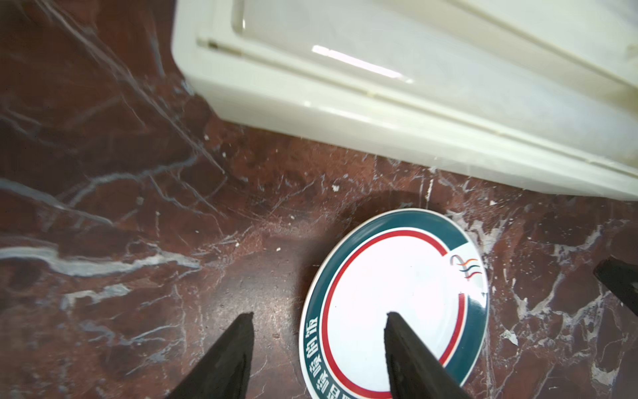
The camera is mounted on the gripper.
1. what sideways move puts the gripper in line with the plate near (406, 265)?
Right 8.0 centimeters
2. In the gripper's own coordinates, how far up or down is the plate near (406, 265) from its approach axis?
Down 5.3 centimeters
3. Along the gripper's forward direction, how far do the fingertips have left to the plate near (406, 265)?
9.1 centimeters
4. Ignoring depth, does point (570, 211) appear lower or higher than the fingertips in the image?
Higher
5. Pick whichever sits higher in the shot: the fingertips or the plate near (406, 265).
The plate near (406, 265)
